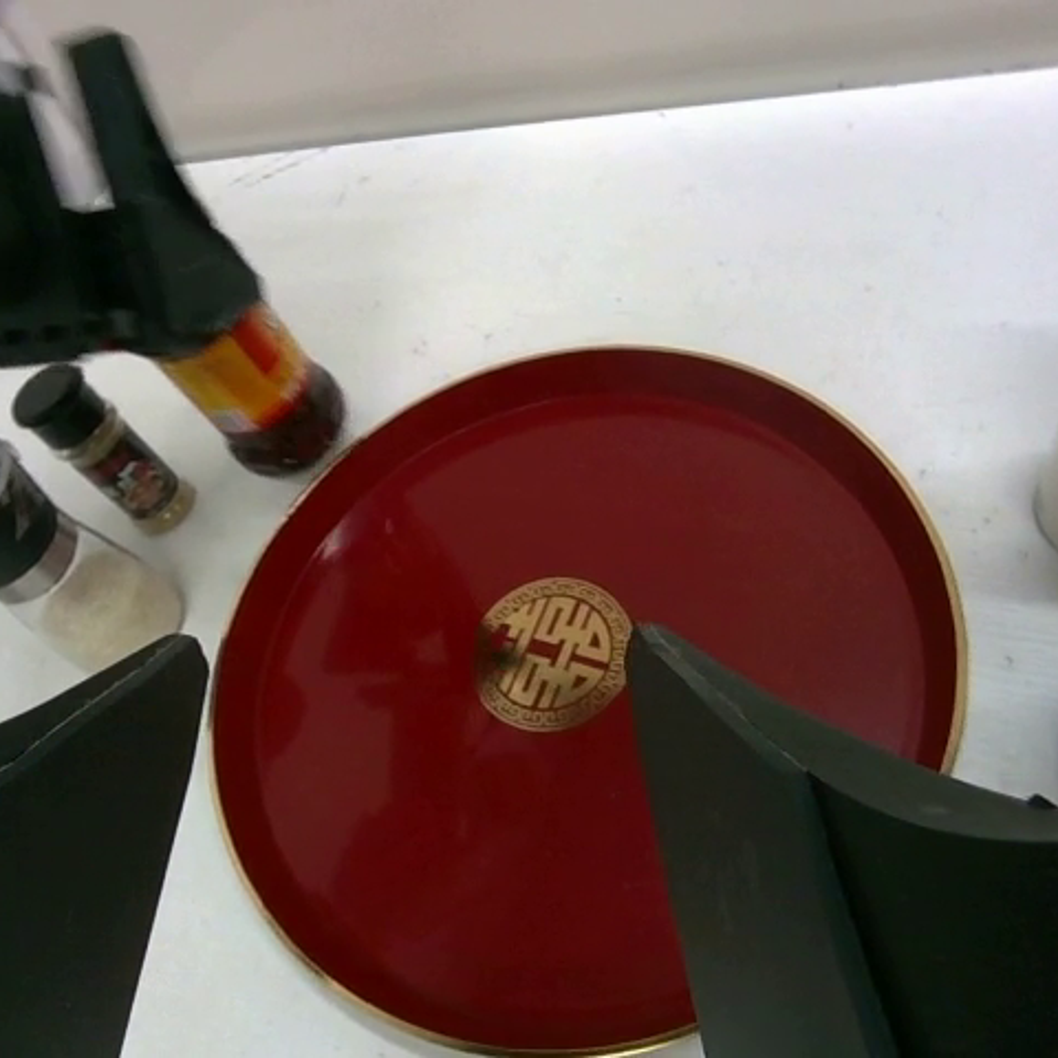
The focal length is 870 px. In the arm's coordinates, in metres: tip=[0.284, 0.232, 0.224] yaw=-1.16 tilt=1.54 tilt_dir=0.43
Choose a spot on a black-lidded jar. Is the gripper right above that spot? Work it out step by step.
Black-lidded jar: at (78, 424)
Going straight down, the gripper lands at: (640, 924)
Gap right in the picture ≈ -0.227 m
Gap up in the picture ≈ 0.233 m
Picture right, in the arm's axes = (cos(yaw), sin(yaw)) = (cos(-1.16), sin(-1.16)) = (0.399, -0.917)
Picture up, in the arm's axes = (-sin(yaw), cos(yaw)) = (0.917, 0.399)
Move = gap right * picture right + gap up * picture up = -0.227 * (0.399, -0.917) + 0.233 * (0.917, 0.399) = (0.123, 0.301) m
Goal = tip + move = (0.284, 0.232) + (0.123, 0.301) = (0.407, 0.533) m
Length of the move = sqrt(0.123^2 + 0.301^2) = 0.325 m
Lined up (within 0.02 m)? 0.325 >= 0.02, so no
